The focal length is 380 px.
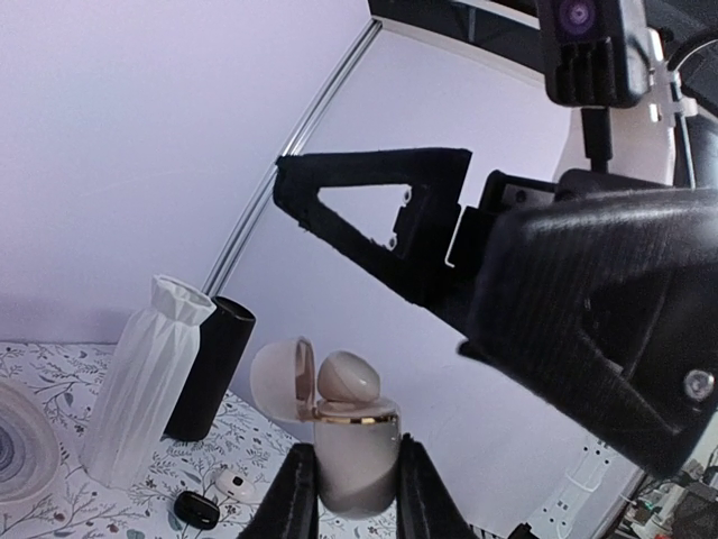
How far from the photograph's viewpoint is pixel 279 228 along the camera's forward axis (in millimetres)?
830

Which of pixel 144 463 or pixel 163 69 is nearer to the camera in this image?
pixel 144 463

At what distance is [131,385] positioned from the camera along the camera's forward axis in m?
0.31

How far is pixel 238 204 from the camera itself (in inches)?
31.41

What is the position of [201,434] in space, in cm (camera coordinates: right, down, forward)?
(-22.9, 25.0, 49.8)

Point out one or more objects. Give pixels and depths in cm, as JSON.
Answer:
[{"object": "white charging case", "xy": [358, 442], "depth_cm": 7.9}, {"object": "white vase", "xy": [147, 382], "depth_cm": 31.4}]

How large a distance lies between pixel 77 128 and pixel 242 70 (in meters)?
0.32

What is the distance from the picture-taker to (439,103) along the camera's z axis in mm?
799

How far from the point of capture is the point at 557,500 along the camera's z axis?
0.40m

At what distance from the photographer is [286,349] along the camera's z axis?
0.09m

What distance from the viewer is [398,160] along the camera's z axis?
0.445ft

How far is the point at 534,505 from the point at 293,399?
80.8 cm

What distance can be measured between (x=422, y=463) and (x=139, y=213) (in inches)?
24.33

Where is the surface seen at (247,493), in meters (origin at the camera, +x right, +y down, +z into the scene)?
(-0.141, 0.297, 0.425)

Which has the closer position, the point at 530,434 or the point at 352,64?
the point at 530,434

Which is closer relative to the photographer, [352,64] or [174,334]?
[174,334]

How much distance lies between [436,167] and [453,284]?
46mm

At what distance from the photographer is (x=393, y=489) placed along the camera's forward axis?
78 mm
